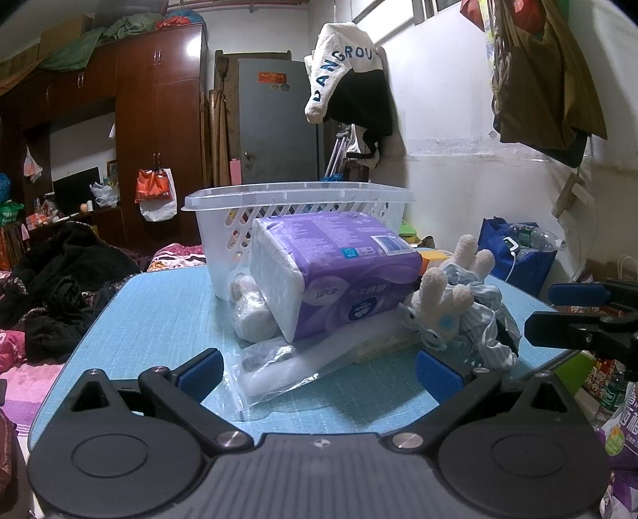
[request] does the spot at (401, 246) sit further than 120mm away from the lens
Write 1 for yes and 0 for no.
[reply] 1
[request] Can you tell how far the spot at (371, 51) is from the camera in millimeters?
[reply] 1251mm.
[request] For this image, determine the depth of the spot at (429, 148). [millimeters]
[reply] 1133mm.
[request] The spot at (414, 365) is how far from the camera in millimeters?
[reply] 235mm.
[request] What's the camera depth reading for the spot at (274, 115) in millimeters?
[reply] 2427mm.
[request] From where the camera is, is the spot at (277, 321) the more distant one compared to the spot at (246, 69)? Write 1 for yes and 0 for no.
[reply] 0
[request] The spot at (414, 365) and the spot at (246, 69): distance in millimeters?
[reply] 2918mm.
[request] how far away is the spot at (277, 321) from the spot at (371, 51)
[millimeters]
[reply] 1686mm.
